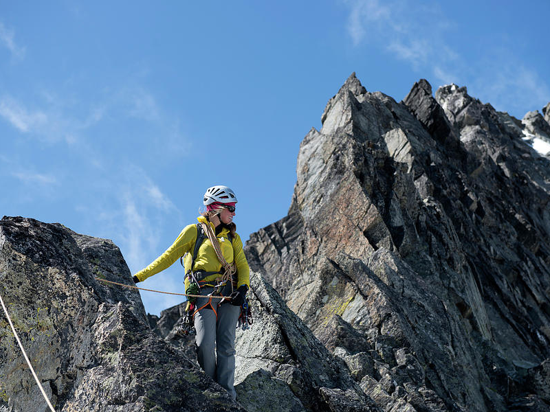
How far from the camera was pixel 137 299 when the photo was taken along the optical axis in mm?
9698

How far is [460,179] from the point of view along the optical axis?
47.2 metres

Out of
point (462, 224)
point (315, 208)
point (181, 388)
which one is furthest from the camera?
point (462, 224)

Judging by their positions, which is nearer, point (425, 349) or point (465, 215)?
point (425, 349)

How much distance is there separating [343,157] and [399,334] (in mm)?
14261

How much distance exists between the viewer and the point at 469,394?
1815 centimetres

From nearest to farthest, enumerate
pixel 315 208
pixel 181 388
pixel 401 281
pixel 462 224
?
pixel 181 388, pixel 401 281, pixel 315 208, pixel 462 224

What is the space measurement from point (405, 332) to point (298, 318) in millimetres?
5687

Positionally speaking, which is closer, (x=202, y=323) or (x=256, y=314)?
(x=202, y=323)

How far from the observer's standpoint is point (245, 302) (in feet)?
31.0

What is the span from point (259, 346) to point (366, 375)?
426cm

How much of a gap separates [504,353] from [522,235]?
27510 millimetres

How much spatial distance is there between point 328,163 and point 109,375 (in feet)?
81.0

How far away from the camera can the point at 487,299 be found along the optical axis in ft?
108

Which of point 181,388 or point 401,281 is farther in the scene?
point 401,281

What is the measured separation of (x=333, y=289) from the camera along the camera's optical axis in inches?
787

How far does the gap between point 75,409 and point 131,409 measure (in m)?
1.01

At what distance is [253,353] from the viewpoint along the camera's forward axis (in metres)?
11.6

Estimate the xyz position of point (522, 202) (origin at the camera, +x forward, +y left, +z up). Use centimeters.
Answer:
(6585, -2820, 35)

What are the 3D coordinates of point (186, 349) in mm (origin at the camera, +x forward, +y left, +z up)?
(32323, 4903, -7962)

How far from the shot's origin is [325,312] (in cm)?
1954

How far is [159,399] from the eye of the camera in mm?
7099

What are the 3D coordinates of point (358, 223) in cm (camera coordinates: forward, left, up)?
(2578, -372, -78)
